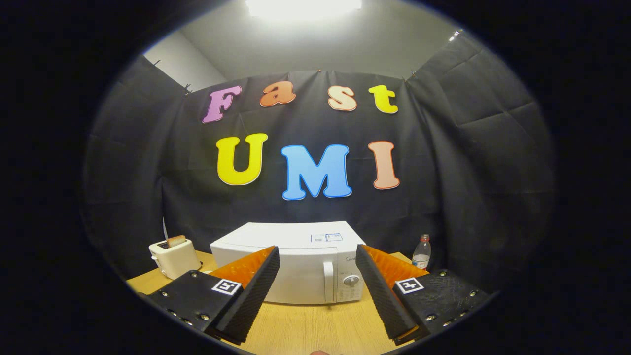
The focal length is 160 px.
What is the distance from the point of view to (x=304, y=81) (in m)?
0.83

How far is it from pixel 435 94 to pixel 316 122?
753 mm

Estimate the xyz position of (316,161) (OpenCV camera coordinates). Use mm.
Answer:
(-16, -126, 781)

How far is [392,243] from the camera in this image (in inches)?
28.25

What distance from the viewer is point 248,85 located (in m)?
0.82

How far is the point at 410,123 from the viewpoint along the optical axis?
31.09 inches

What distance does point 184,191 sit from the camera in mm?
681

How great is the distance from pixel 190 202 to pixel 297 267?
0.79 meters

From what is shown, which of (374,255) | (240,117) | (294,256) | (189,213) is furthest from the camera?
(240,117)

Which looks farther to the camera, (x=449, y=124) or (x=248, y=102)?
(x=248, y=102)

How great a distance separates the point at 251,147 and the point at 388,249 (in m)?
0.93

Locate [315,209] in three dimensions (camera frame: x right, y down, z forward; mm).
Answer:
(-20, 142, 764)

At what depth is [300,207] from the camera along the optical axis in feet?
2.51

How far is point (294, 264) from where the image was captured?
0.30 meters

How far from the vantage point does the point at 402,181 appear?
77.6cm

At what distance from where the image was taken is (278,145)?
2.564 feet

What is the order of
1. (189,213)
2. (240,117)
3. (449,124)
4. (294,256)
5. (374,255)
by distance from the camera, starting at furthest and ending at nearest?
(240,117), (189,213), (449,124), (294,256), (374,255)

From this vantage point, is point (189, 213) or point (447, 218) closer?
point (447, 218)

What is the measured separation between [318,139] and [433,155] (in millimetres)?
645

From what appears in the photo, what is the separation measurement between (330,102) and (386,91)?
0.42 metres

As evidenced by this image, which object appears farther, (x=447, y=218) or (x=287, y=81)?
(x=287, y=81)

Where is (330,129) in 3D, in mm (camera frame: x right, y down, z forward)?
(53, -325, 802)

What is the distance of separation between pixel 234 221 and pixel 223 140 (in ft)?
1.67
